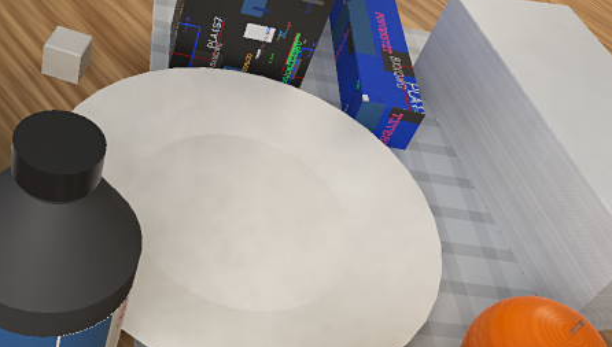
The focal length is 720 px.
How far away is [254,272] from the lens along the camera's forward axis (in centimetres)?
41.3

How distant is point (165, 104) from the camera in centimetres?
47.7

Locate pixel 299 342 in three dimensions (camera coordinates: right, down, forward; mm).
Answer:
(-3, 89, 380)

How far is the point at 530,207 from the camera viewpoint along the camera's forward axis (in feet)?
1.598

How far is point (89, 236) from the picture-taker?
23.9 centimetres

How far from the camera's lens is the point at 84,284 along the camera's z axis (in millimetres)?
241

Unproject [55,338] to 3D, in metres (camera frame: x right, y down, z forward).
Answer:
(-0.089, 0.059, 0.248)

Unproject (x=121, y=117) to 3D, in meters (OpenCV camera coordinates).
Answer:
(-0.118, -0.036, 0.453)

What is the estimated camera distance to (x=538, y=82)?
0.508 metres

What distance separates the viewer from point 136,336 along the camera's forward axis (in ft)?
1.119

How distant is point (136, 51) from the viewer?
52.8cm

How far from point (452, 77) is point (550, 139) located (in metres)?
0.117

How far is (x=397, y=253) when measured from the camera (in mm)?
449
